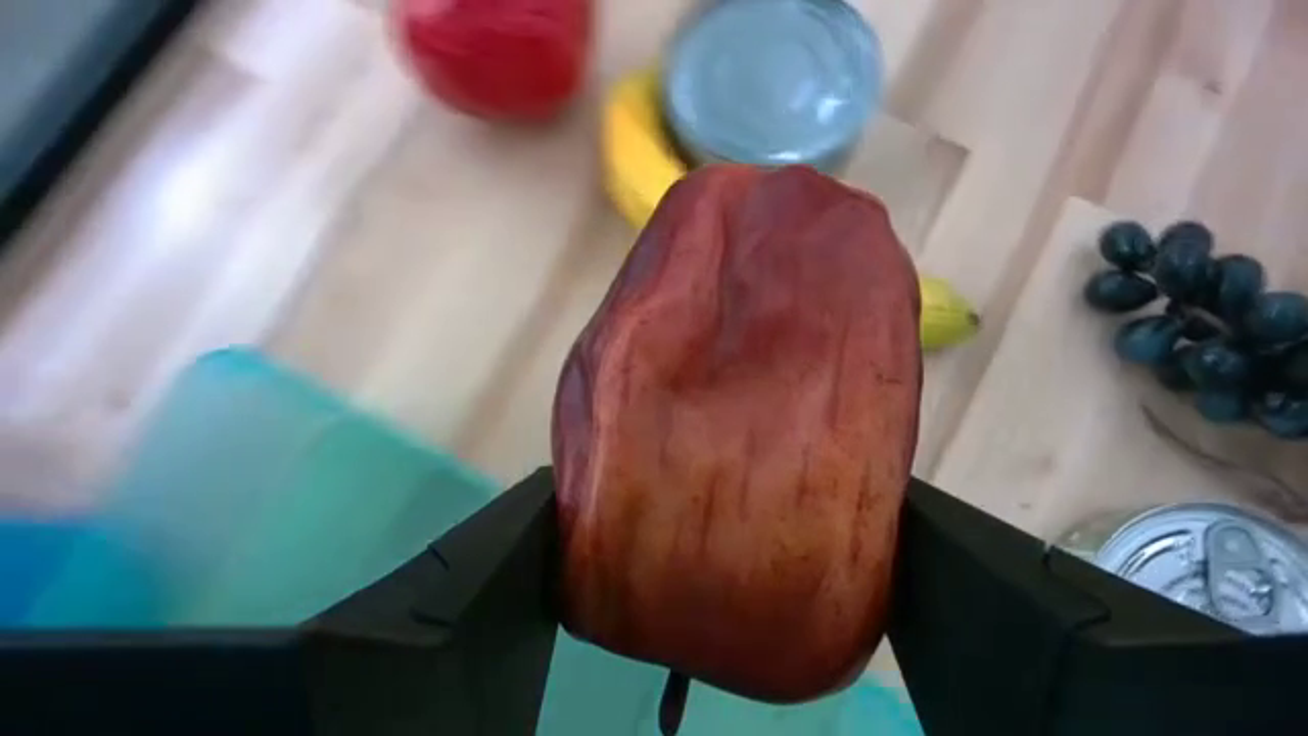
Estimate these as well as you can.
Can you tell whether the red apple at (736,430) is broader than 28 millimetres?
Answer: yep
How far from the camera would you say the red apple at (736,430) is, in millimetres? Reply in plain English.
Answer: The depth is 83 millimetres.
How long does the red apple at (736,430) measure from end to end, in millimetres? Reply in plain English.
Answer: Around 71 millimetres long.
